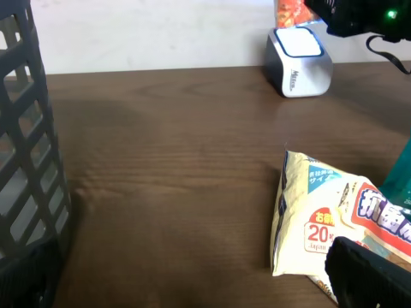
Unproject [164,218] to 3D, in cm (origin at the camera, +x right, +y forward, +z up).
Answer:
(-4.1, 27.8, -6.5)

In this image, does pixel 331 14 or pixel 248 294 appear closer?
pixel 248 294

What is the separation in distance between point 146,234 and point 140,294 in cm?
5.7

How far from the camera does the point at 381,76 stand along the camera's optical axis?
1.837 feet

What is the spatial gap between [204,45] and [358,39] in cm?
32.1

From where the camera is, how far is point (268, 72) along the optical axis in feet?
1.74

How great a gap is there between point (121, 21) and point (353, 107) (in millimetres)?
429

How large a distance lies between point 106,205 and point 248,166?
0.560 ft

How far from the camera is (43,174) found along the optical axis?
17.7cm

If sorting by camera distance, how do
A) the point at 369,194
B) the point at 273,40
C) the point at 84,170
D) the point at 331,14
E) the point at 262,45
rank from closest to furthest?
1. the point at 369,194
2. the point at 84,170
3. the point at 331,14
4. the point at 273,40
5. the point at 262,45

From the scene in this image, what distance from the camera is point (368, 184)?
0.22 m

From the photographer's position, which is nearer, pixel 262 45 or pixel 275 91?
pixel 275 91

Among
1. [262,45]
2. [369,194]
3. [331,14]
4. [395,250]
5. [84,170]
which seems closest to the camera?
[395,250]

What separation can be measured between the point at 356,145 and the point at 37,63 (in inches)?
14.94

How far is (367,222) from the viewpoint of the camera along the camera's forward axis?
0.21 metres

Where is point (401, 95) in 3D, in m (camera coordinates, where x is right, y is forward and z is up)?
(0.344, 0.500, 0.103)

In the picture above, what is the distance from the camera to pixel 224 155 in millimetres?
359

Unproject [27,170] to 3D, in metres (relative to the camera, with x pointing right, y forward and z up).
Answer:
(-0.103, 0.155, -0.010)

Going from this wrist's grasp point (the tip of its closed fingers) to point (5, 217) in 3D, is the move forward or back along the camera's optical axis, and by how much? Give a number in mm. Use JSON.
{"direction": "forward", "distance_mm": 43}

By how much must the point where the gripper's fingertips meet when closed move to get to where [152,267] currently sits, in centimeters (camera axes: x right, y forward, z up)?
(-4.0, 14.2, -6.4)

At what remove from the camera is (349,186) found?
22.2 cm

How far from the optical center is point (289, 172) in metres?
0.25

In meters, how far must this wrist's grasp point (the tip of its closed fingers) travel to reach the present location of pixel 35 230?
0.13

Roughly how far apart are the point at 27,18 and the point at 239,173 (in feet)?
0.82

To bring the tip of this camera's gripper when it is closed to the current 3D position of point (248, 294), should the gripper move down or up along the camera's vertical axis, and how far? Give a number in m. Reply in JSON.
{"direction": "down", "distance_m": 0.079}

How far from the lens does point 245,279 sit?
0.23 m

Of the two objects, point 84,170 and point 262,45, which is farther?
point 262,45
